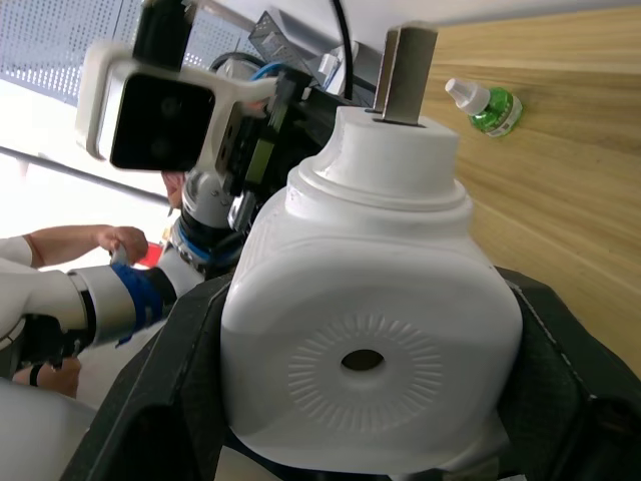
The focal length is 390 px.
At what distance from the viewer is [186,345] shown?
0.067m

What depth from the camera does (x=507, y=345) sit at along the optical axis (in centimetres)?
7.1

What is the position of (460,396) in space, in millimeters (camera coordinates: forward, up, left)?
(77, -30, -28)

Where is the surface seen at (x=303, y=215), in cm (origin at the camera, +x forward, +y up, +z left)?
(7.4, 0.5, 0.3)

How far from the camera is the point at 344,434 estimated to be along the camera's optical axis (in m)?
0.082

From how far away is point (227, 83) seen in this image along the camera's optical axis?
17.6cm

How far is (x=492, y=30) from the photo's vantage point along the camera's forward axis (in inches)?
18.16

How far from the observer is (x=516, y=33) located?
42.3 cm

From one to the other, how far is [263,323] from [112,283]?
0.292m

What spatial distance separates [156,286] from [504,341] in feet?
1.032

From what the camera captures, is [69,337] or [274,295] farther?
[69,337]

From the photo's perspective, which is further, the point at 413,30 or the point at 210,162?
the point at 210,162

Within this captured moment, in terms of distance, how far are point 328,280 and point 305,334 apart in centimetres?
1.2

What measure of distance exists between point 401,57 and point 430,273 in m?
0.038

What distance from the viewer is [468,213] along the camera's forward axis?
0.073 m

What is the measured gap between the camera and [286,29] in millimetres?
1023

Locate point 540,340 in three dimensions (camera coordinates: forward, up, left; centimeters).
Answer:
(6.7, -1.7, -3.8)

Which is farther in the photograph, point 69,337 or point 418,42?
point 69,337

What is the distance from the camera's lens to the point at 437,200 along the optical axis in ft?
0.229

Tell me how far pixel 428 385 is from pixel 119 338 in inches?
11.98

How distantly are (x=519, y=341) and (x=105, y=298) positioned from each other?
0.309m

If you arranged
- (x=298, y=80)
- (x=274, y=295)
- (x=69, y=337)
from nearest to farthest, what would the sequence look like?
(x=274, y=295) → (x=298, y=80) → (x=69, y=337)

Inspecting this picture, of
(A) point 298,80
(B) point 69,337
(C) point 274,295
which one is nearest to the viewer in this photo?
(C) point 274,295
